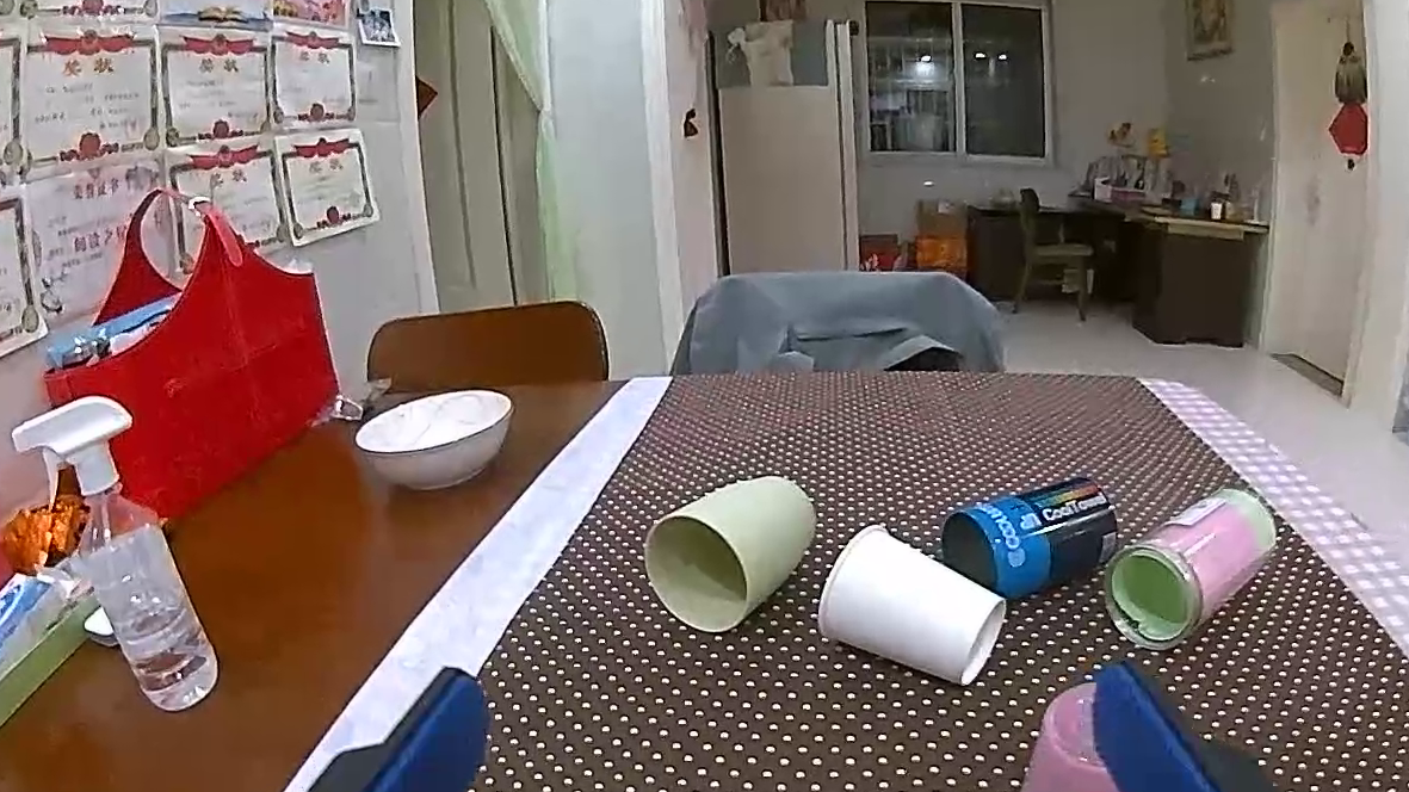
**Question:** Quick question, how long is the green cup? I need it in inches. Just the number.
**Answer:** 4.5

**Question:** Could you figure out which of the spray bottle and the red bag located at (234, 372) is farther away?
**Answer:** red bag

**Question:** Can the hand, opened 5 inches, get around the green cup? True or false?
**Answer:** True.

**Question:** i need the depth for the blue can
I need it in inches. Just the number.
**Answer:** 16.7

